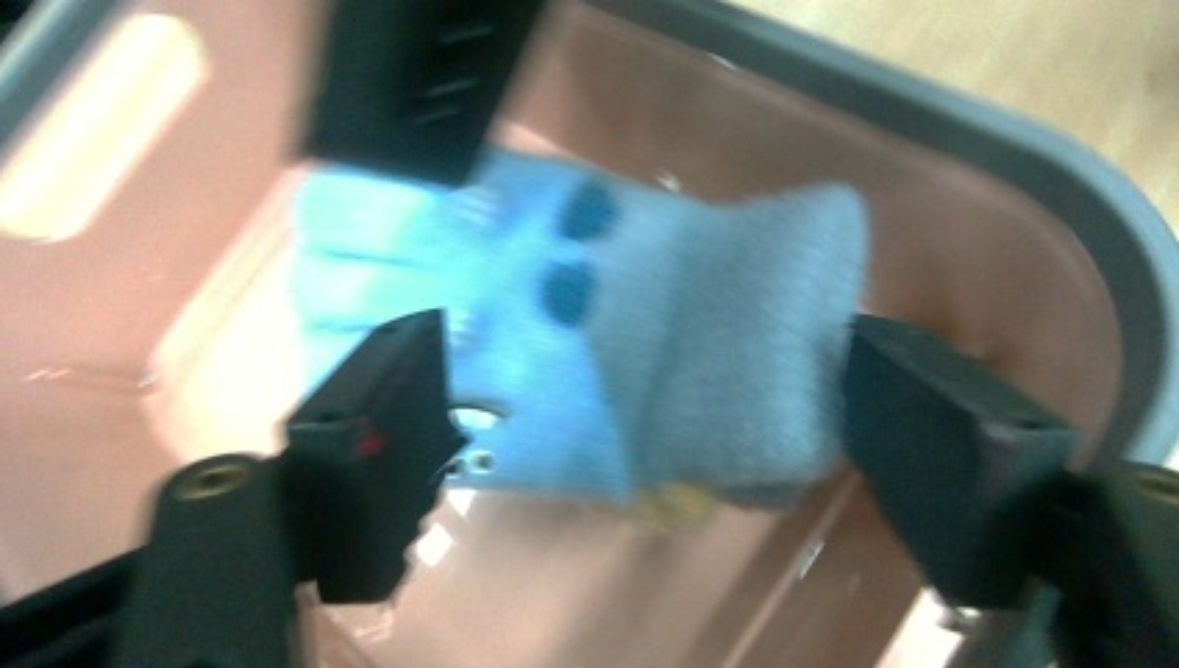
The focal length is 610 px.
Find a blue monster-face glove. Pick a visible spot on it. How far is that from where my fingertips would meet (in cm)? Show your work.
Where the fingertips would meet: pixel (640, 374), depth ≈ 11.4 cm
Blue monster-face glove: pixel (649, 307), depth ≈ 12.5 cm
Forward = object depth - fingertip depth = 12.5 - 11.4 = 1.1 cm
Right of the fingertips ≈ 0.3 cm
Down from the fingertips ≈ -1.3 cm
Straight-line distance = √(forward² + right² + down²) = √(1.1² + 0.3² + (-1.3)²) = 1.7 cm
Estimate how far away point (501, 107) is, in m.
0.069
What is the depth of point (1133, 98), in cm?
17.7
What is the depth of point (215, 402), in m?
0.225
